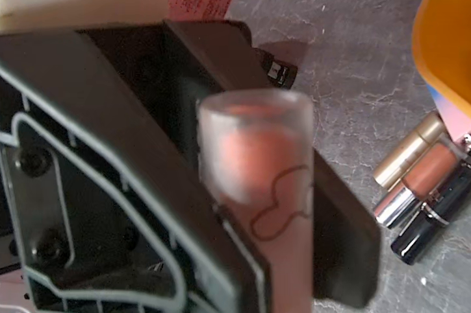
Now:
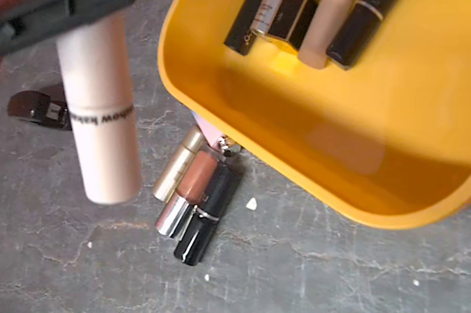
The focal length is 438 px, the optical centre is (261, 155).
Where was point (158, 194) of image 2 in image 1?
[379, 179]
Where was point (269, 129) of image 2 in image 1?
out of view
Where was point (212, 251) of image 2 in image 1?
[434, 254]
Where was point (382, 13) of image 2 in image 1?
out of view
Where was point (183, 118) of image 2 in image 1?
[416, 101]
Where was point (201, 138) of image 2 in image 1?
[441, 128]
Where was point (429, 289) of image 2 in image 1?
out of view
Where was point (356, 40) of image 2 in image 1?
out of view
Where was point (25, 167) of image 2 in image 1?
hidden
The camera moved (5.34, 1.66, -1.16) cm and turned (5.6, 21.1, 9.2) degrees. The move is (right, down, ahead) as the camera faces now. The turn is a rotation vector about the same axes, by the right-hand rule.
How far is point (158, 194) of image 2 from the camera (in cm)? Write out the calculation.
Match in image 1: (379, 179)
Lens distortion: small
Without the rotation = (379, 179) rotated by (-5.6, -21.1, -9.2) degrees = (221, 215)
Disparity in x = 221 − 158 = 63 px
Pixels from centre = 221 − 261 = -40 px
Depth = (focal length × move right − pixels from centre × move ahead) ÷ disparity = (438 × 5.34 − (-40) × (-1.16)) ÷ 63 = (2338.92 − 46.4) ÷ 63 = 2292.52 ÷ 63 = 36.4 cm
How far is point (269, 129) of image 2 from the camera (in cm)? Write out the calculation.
Match in image 1: out of view, so can't triangulate
Depth ≈ 32.2 cm
